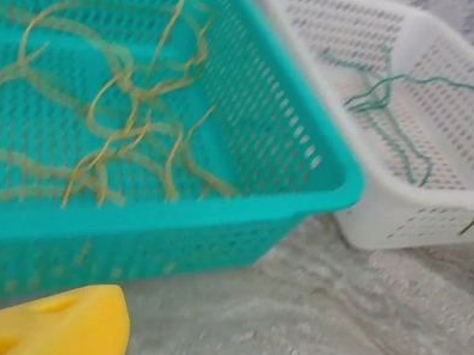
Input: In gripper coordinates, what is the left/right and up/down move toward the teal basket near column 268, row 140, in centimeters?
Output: left 3.2cm / down 8.7cm
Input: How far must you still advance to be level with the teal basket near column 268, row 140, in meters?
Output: 0.256m
